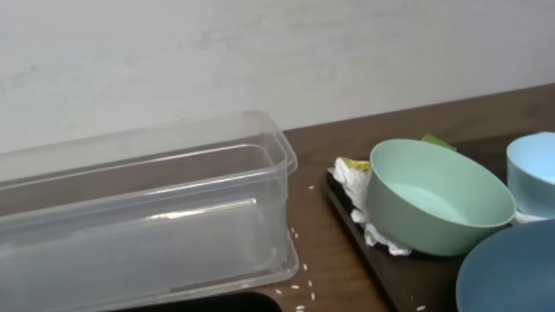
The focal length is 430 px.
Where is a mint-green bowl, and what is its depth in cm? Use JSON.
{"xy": [440, 202], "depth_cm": 39.2}
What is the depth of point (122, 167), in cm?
41.2
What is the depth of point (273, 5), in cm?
53.3
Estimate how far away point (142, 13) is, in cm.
51.5
